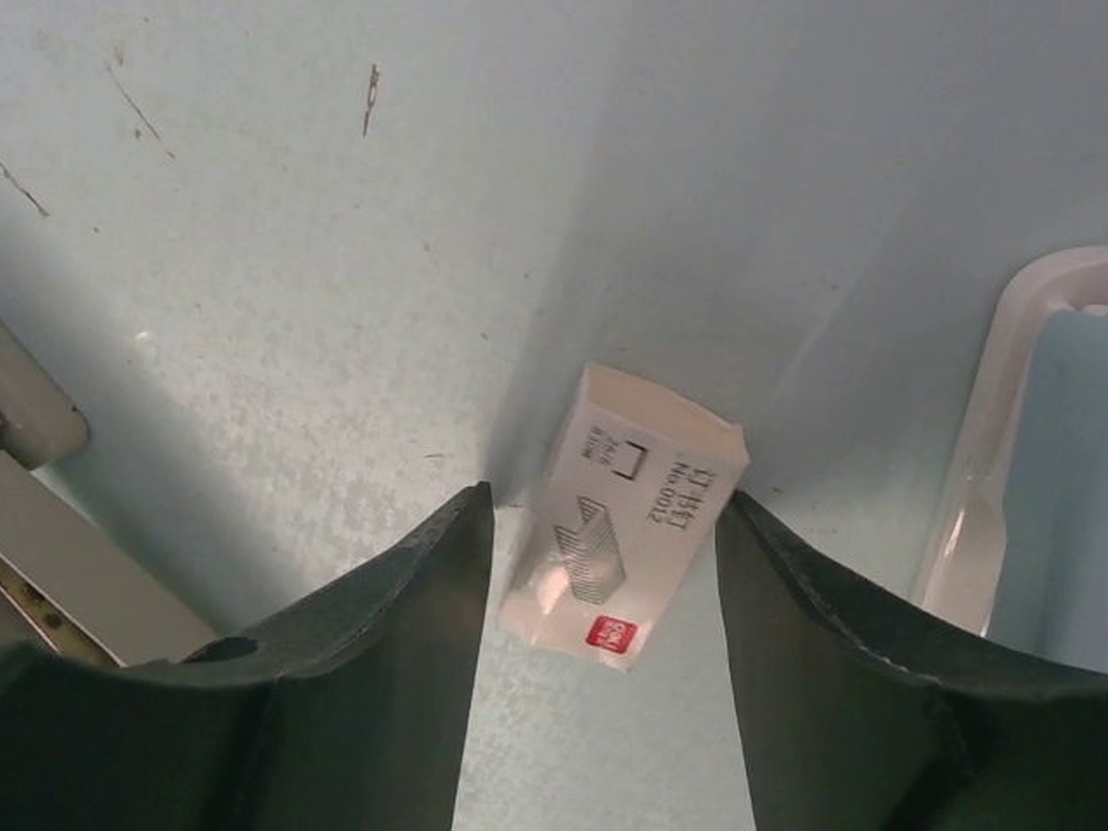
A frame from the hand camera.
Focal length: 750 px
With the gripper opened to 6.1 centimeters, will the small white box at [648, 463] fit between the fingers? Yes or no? Yes
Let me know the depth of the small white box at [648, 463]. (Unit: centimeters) About 12.6 centimeters
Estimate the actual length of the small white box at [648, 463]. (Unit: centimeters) About 5.5 centimeters
